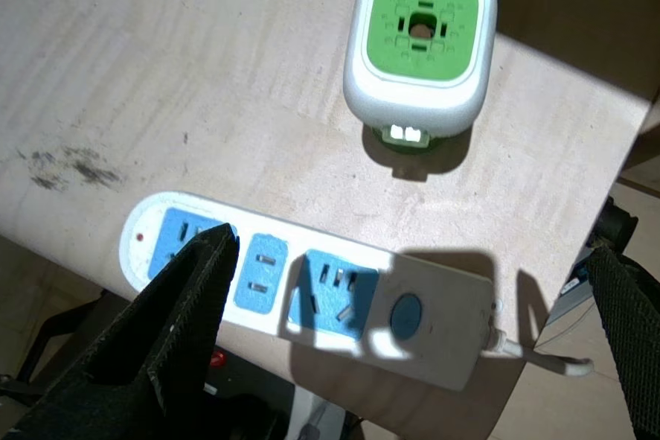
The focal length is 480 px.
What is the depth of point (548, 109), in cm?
23.1
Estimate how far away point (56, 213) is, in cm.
25.0
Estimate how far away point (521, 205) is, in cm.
23.0
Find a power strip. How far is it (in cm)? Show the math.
Pixel: (383, 307)
Endpoints: (121, 234), (487, 339)
Size in the image = sqrt((487 - 121)**2 + (339 - 234)**2) = 381 px
Actual size ~ 16.8 cm
Distance from the camera = focal length * actual size / size in the image = 480 * 16.8 / 381 = 21.2 cm
